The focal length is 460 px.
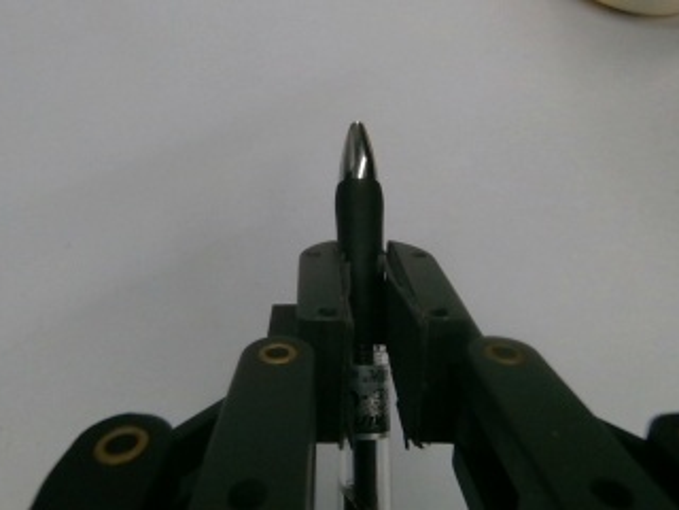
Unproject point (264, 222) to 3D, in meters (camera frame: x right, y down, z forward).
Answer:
(-0.030, -0.013, 0.182)

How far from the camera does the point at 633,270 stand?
187mm

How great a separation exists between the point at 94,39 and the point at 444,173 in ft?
0.59

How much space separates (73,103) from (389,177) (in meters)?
0.14

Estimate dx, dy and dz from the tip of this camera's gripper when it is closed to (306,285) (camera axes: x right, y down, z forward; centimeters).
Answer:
(-0.9, -0.2, -3.0)

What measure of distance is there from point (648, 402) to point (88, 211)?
218 millimetres

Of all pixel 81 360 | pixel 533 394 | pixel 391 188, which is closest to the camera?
pixel 533 394

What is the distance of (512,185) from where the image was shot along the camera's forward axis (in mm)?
200

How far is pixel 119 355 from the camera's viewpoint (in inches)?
6.08

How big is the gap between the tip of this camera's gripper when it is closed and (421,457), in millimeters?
72

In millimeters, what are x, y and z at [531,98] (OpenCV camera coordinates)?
(91, -74, 223)

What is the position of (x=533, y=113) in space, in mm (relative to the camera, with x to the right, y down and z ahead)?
(90, -66, 219)

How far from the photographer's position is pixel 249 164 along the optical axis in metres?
0.19

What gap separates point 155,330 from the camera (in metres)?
0.16

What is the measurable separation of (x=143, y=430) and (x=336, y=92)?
185 millimetres

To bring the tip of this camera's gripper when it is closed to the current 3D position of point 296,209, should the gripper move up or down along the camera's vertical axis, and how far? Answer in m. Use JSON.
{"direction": "up", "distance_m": 0.026}

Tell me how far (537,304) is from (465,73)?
119 millimetres

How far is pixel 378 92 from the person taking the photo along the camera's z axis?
216mm

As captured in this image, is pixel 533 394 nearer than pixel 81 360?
Yes

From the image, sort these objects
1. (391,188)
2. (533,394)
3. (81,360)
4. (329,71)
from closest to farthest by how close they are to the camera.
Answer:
(533,394), (81,360), (391,188), (329,71)

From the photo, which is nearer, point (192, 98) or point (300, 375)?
point (300, 375)

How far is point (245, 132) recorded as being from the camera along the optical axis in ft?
0.66

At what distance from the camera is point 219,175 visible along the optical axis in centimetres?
18.9

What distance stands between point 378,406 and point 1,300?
0.15 m

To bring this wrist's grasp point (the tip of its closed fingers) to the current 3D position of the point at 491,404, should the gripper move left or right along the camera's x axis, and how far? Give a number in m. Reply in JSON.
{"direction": "right", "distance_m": 0.017}

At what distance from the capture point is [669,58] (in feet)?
0.80

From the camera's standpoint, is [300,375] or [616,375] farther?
[616,375]
